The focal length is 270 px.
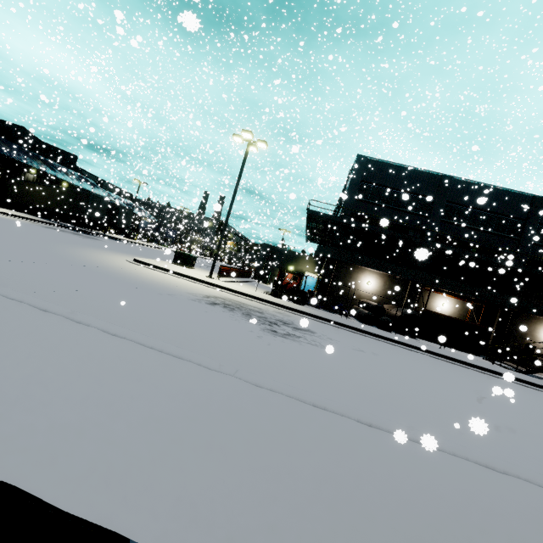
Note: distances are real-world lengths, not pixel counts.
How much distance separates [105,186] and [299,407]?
72938 millimetres

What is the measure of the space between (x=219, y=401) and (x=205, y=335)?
11.2 feet

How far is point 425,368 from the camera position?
34.6 feet

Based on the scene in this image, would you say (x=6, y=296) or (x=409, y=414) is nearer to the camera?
(x=6, y=296)

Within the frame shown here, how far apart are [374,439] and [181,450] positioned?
2406 millimetres

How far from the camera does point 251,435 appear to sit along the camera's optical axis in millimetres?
2777

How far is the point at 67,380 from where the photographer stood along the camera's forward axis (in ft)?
9.07

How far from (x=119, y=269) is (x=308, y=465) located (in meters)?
12.7

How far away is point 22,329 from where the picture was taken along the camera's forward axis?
355cm

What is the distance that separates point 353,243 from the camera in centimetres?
2636

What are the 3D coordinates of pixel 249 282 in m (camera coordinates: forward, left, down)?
(29.38, 2.34, 1.15)

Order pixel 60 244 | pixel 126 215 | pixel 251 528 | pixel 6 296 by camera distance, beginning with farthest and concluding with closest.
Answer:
pixel 126 215
pixel 60 244
pixel 6 296
pixel 251 528

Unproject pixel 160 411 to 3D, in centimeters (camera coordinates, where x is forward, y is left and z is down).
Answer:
(272, 111, 140)

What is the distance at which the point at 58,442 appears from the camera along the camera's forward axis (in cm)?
200

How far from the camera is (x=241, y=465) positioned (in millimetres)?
2307

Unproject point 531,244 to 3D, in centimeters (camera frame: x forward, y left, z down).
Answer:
(2427, -2324, -239)

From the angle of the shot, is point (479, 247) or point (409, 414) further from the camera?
point (479, 247)

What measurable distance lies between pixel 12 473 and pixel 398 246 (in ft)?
91.9

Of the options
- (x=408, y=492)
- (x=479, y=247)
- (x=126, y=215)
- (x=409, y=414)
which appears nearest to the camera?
(x=408, y=492)

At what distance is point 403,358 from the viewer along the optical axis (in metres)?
11.4

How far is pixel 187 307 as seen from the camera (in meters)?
8.98

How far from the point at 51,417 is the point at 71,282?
6802mm

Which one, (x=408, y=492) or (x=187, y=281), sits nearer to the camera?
(x=408, y=492)
